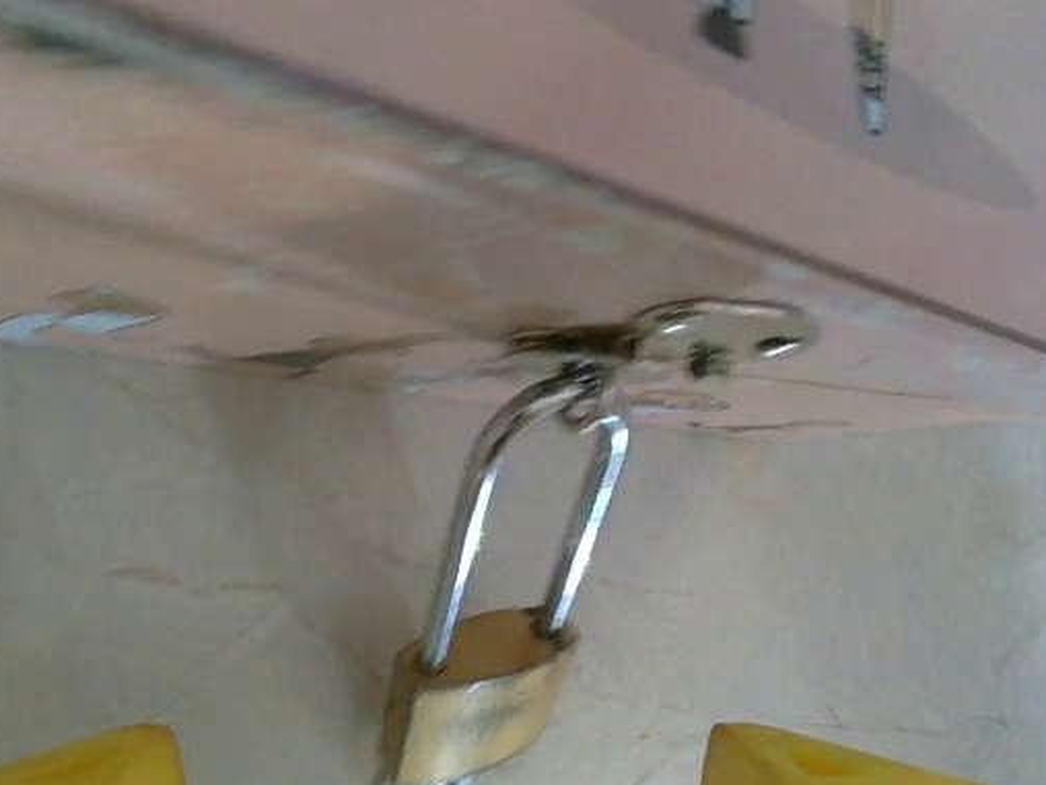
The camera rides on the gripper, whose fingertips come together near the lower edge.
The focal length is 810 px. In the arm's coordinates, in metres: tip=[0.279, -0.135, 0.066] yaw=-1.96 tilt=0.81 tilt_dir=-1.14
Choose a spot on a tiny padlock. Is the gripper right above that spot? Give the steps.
Tiny padlock: at (472, 697)
Going straight down, the gripper lands at: (269, 707)
Offset right in the picture ≈ 0.018 m
Offset up in the picture ≈ 0.004 m
Picture right, in the arm's axes = (cos(yaw), sin(yaw)) = (cos(-1.96), sin(-1.96)) = (-0.379, -0.925)
Picture up, in the arm's axes = (-sin(yaw), cos(yaw)) = (0.925, -0.379)
Move = offset right × picture right + offset up × picture up = 0.018 × (-0.379, -0.925) + 0.004 × (0.925, -0.379) = (-0.003, -0.018) m
Goal = tip + move = (0.279, -0.135) + (-0.003, -0.018) = (0.276, -0.153) m
Length of the move = √((-0.003)² + (-0.018)²) = 0.018 m
Lined up (within 0.02 m)? 0.018 < 0.02, so yes
